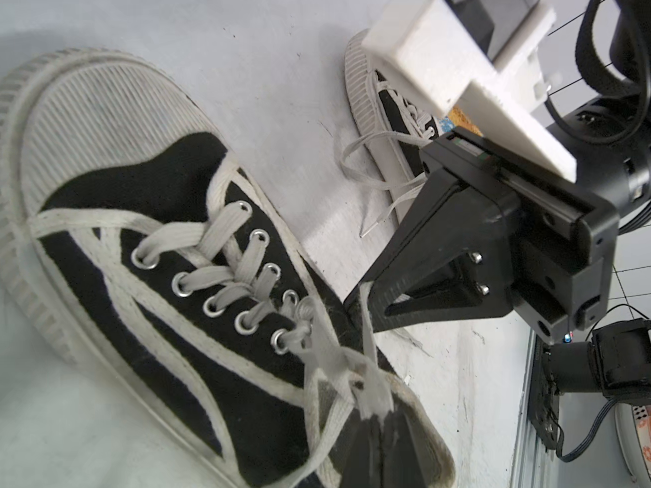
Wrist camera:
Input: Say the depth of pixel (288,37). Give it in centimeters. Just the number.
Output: 26.0
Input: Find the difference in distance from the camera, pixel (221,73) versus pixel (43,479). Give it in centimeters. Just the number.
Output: 8.4
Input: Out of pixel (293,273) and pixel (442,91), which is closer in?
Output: pixel (442,91)
